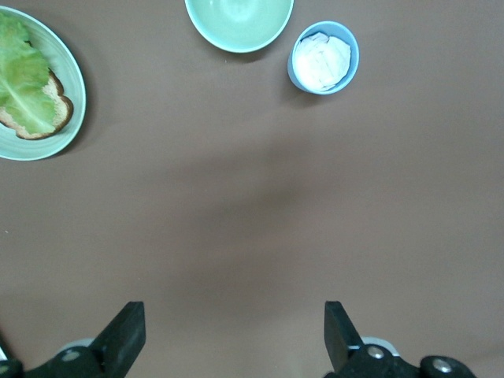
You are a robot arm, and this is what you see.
<question>What's the distance to the mint-green ceramic bowl at <235, 25> from the camera position (millimetres)? Tell me briefly.</question>
<answer>The depth is 415 mm.</answer>
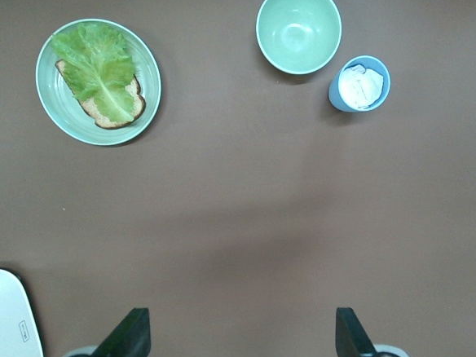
<question>What's the distance to the cup at <368, 61> from the camera position (millimetres)? Tell me briefly.</question>
<answer>The depth is 475 mm.</answer>
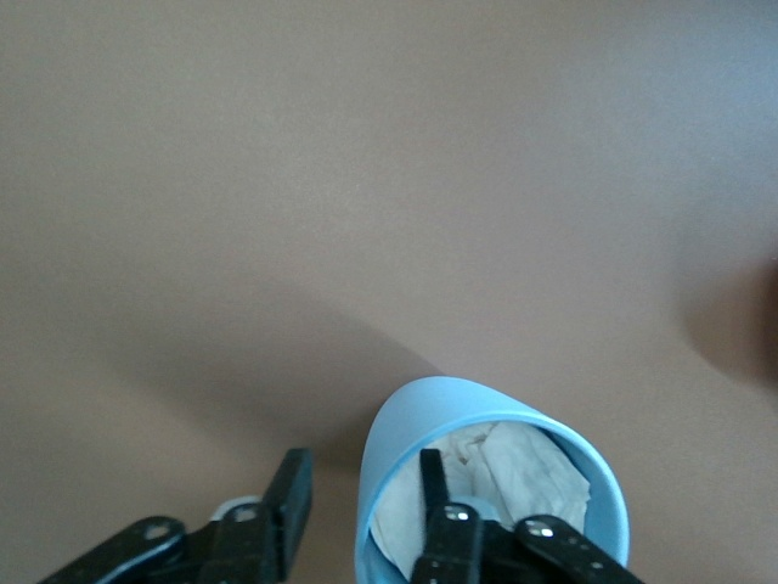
<question>What's the distance to the cup at <428, 408> from the camera position (millimetres)? Tell me briefly.</question>
<answer>The depth is 167 mm.</answer>
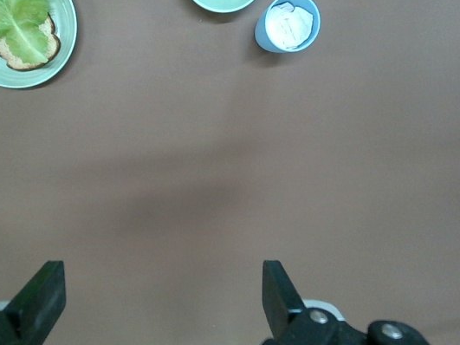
<question>What's the distance to the cup at <299, 0> from the camera position (millimetres)? Tell me briefly.</question>
<answer>The depth is 475 mm.</answer>
